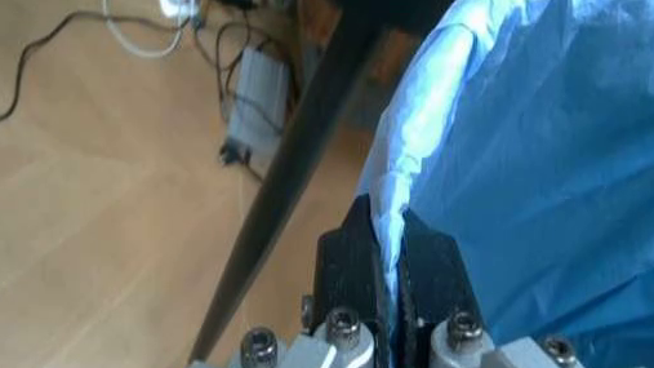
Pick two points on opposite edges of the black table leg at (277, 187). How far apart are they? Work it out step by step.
True size ≈ 4.1 cm
Opposite edges: (264, 181), (298, 197)
Apparent size = √((298 - 264)² + (197 - 181)²) = 38 px
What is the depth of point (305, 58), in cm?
123.2
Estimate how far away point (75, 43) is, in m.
0.980
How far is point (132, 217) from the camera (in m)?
0.890
